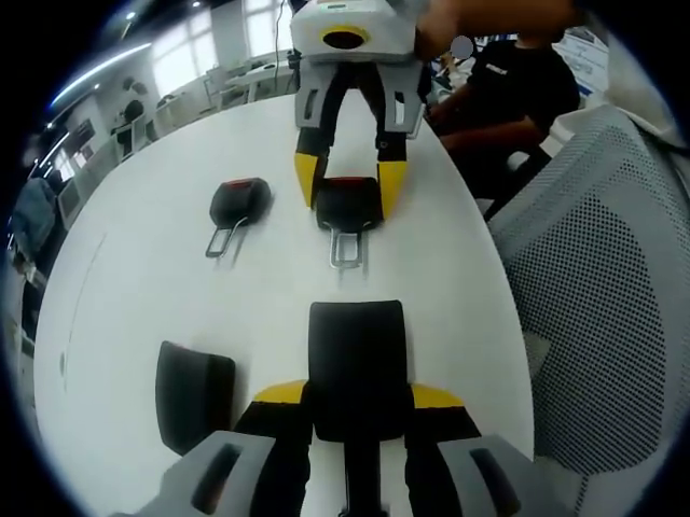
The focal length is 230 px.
Query: I'm wondering how far point column 278, row 305 is from point column 385, row 284.
(1) 7.6 cm
(2) 23.0 cm
(3) 13.3 cm
(4) 4.4 cm
Result: (1)
Query: Work out how far point column 178, row 167 is from the camera's viewpoint.
(1) 27.7 cm
(2) 17.7 cm
Result: (1)
Query: Distance, point column 322, row 274 to point column 357, row 205?
(1) 3.2 cm
(2) 5.8 cm
Result: (2)
